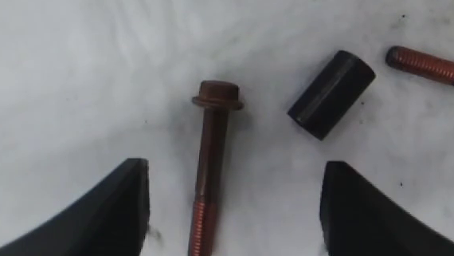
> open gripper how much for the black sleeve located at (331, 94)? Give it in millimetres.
17 mm
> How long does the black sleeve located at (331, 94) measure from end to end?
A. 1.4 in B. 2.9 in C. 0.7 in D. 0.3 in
A
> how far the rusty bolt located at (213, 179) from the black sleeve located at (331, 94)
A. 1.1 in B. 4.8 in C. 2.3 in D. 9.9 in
C
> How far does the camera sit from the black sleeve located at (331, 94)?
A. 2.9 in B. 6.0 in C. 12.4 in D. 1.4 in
B
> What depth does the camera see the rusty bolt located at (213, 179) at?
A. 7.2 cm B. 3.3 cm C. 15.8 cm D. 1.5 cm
C
